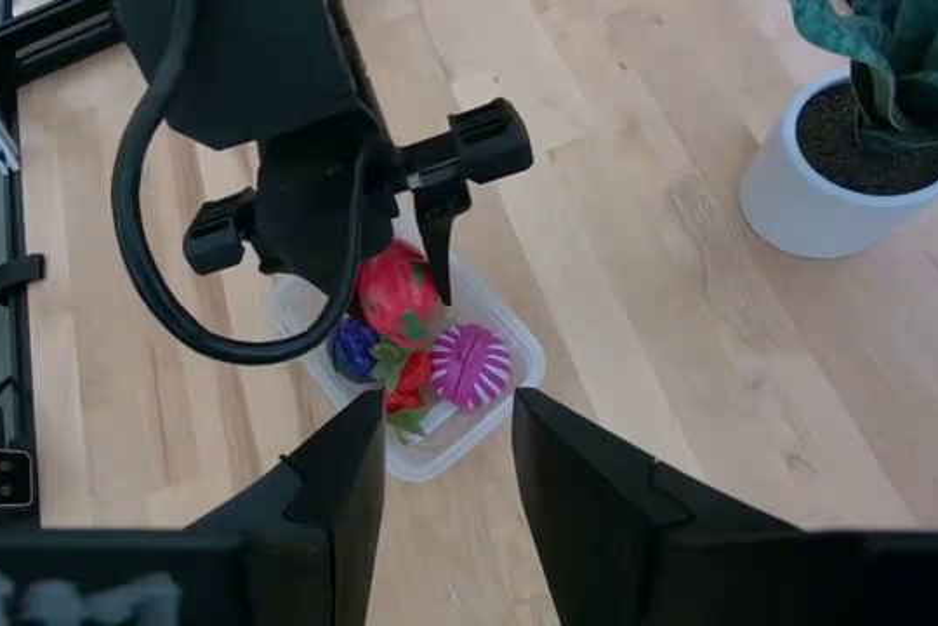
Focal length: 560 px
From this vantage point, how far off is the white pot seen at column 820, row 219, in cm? 33.6 cm
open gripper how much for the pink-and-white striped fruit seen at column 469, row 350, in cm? 5.0 cm
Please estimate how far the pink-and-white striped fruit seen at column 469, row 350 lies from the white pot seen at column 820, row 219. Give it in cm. 22.6 cm
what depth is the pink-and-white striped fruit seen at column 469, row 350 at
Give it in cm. 35.7 cm
